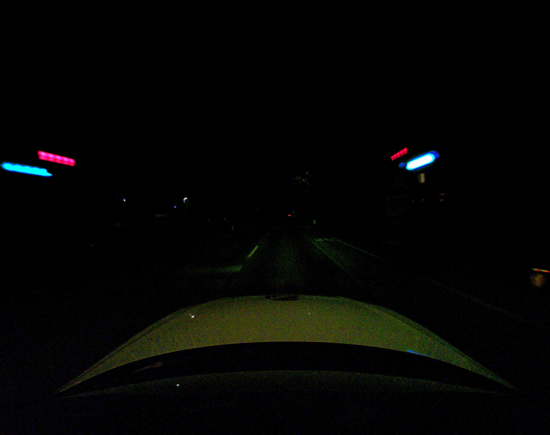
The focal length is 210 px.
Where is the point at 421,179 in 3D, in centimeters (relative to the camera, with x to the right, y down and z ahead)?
(1886, -473, 2715)

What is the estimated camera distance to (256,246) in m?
10.2

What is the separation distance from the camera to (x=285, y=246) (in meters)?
10.2

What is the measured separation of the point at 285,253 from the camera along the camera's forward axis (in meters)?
8.27

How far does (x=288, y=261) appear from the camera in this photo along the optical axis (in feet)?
22.7

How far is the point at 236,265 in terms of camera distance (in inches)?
249

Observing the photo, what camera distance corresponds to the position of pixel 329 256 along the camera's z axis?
7188mm

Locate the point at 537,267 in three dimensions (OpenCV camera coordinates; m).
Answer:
(5.34, 1.04, 4.25)

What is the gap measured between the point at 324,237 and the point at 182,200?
161 ft

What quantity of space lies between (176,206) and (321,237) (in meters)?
45.3

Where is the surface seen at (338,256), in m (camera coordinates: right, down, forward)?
(2.00, 1.34, 6.86)

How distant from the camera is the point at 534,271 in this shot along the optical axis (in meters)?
3.97

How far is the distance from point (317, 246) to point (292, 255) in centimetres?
207

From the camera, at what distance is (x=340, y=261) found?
627 centimetres

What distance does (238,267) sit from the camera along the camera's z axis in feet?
20.2
